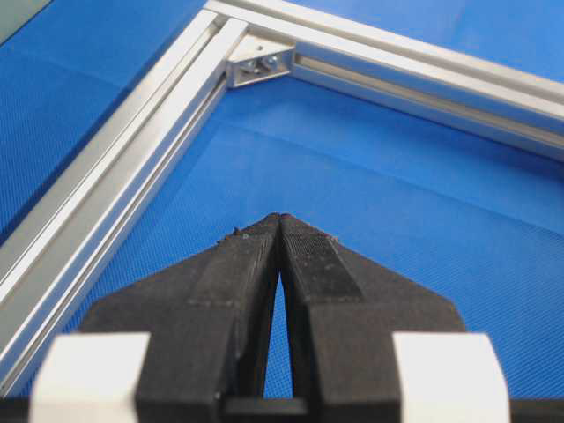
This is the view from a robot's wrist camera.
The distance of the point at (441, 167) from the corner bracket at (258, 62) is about 11 cm.
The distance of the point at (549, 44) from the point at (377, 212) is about 19 cm.
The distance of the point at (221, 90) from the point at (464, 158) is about 14 cm.
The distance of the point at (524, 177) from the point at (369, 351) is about 25 cm.
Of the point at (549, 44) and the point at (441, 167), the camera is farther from the point at (549, 44).
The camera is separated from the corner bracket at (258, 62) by 31 cm.
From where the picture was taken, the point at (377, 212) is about 27 cm away.
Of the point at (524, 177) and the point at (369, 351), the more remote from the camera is the point at (524, 177).
